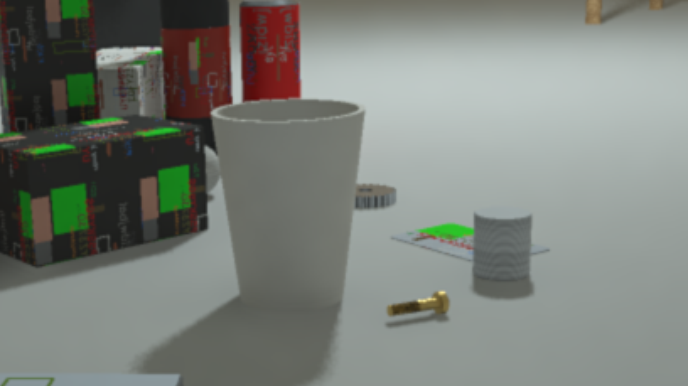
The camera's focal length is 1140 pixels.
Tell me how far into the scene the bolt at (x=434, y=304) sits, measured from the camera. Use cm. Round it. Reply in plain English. The picture puts the bolt at (x=434, y=304) at a depth of 58 centimeters.
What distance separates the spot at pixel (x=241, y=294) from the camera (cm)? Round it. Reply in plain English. The camera is separated from the spot at pixel (x=241, y=294) by 61 centimeters.
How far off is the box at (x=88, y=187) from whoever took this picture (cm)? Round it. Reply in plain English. The box at (x=88, y=187) is at a depth of 69 centimeters.
